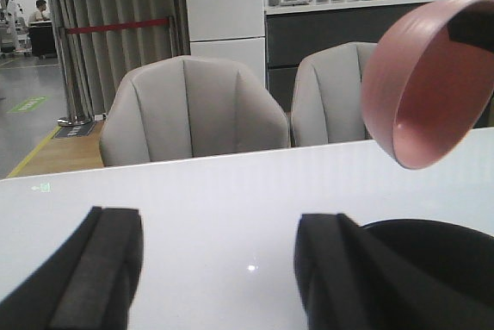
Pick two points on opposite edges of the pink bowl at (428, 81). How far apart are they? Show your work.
Real span ≈ 12.8 cm
Edges: (427, 4), (427, 165)
Span in pixels = 165 - 4 = 161 px
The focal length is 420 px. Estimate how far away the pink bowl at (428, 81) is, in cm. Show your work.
Distance = focal length * real span / span in pixels = 420 * 12.8 / 161 = 33.4 cm
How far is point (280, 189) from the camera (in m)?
0.736
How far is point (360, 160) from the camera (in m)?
0.830
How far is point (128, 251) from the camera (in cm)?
9.5
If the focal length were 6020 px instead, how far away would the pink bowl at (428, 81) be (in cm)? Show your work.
Distance = focal length * real span / span in pixels = 6020 * 12.8 / 161 = 478.6 cm
